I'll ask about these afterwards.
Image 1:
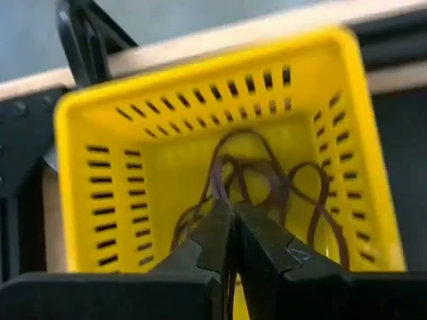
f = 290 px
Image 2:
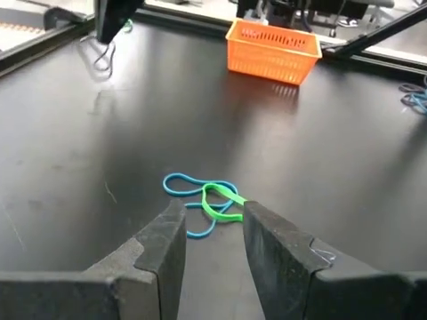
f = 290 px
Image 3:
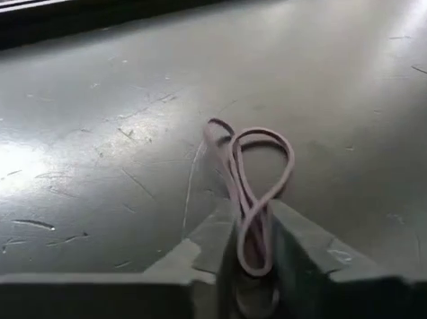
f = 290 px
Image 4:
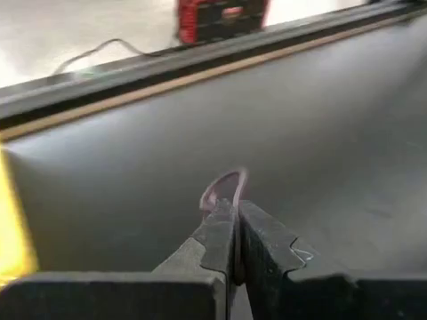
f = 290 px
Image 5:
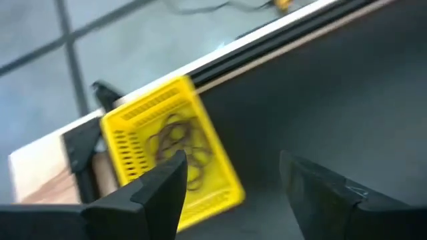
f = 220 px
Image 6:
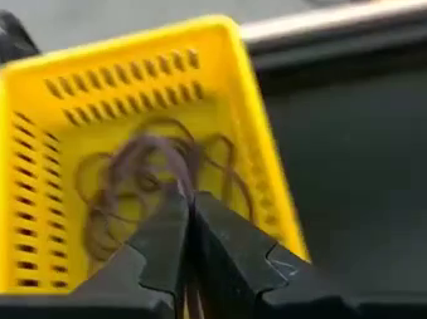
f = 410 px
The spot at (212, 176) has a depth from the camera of 20.4 centimetres.
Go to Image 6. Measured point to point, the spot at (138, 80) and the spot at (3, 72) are 6.0 centimetres apart.
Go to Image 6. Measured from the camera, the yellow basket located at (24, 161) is 17.3 centimetres away.
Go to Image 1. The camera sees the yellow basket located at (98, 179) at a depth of 12.2 centimetres.
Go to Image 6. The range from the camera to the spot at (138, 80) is 18.6 centimetres.
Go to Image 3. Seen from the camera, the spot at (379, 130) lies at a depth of 10.4 centimetres.
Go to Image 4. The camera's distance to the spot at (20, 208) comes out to 22.4 centimetres.
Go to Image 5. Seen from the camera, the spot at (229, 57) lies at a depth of 28.1 centimetres.
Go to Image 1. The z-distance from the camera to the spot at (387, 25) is 12.1 centimetres.
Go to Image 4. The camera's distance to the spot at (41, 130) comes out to 26.8 centimetres.
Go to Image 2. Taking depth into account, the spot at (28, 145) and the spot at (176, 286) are 29.5 centimetres apart.
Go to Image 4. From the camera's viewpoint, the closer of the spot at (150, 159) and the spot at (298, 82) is the spot at (150, 159).
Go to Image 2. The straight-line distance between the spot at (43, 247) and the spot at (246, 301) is 16.2 centimetres.
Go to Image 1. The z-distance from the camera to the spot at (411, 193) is 12.9 centimetres.
